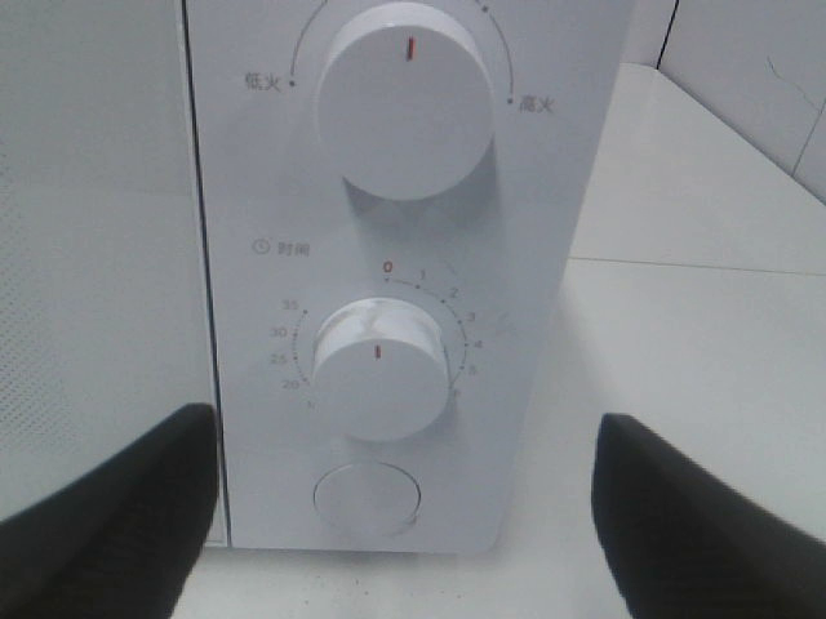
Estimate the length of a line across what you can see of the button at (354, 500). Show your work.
Physical size ≈ 3.4 cm
Endpoints: (314, 505), (420, 492)
Apparent size = √((420 - 314)² + (505 - 492)²) = 107 px
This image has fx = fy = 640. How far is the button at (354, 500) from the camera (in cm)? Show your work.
Depth = focal length × physical size / apparent size = 640 × 3.4 / 107 = 20.3 cm
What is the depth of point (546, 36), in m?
0.137
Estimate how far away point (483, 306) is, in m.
0.172
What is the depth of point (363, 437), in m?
0.173
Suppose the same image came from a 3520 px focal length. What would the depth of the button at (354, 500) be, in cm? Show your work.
Depth = focal length × physical size / apparent size = 3520 × 3.4 / 107 = 111.9 cm
